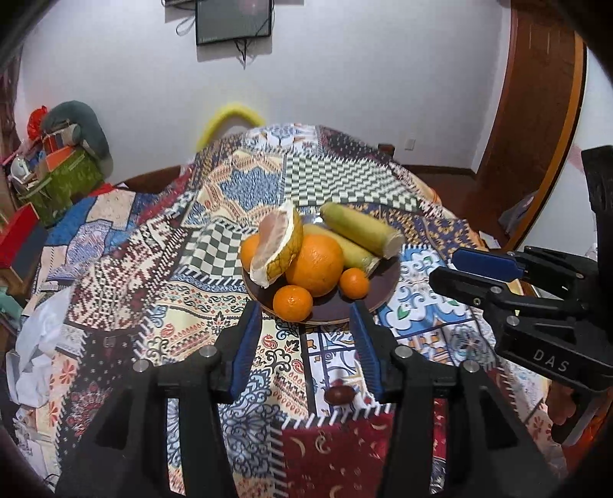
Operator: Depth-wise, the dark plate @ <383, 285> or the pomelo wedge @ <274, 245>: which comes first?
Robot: The pomelo wedge.
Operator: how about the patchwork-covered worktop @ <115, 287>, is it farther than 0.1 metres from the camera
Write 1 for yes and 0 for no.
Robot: 1
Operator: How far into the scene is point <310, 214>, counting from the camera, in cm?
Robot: 35.8 centimetres.
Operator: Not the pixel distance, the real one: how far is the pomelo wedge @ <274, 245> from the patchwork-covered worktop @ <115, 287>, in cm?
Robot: 24.6 centimetres.
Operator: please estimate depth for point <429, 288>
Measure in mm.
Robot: 260 millimetres.
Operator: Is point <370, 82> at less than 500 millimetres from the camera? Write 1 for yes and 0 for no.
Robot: 0
